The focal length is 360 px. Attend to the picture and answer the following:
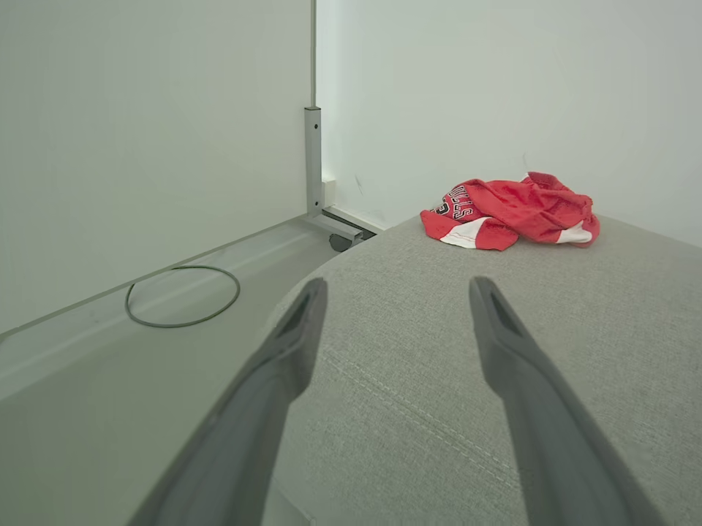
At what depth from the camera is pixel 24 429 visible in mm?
561

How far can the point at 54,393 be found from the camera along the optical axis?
2.037ft

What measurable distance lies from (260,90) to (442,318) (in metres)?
0.747

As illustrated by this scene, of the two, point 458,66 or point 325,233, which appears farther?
point 325,233

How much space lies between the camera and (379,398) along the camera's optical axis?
0.262m

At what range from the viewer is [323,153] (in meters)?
1.108

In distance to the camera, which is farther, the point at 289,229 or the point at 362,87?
the point at 289,229

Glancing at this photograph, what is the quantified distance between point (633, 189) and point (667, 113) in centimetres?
13.6

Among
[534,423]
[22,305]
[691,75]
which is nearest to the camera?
[534,423]

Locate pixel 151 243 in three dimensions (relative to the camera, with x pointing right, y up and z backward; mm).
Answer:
(-406, 39, -773)

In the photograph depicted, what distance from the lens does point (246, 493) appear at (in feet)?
0.205

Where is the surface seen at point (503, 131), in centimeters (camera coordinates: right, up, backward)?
(32.7, 28.5, -73.3)

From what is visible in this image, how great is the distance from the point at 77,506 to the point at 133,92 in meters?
0.642

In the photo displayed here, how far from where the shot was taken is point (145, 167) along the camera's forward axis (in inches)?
28.13

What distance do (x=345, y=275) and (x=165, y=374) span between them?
1.563 ft

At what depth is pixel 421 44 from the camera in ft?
2.609

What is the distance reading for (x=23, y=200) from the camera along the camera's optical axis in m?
0.595

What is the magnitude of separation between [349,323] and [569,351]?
185mm

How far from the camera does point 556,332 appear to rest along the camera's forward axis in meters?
0.275

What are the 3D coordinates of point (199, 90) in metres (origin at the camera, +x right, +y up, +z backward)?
(-0.296, 0.341, -0.739)

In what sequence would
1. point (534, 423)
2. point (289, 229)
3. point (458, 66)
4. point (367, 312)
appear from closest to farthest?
point (534, 423)
point (367, 312)
point (458, 66)
point (289, 229)

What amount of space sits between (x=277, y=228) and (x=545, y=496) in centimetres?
107.1

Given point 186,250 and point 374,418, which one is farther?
point 186,250
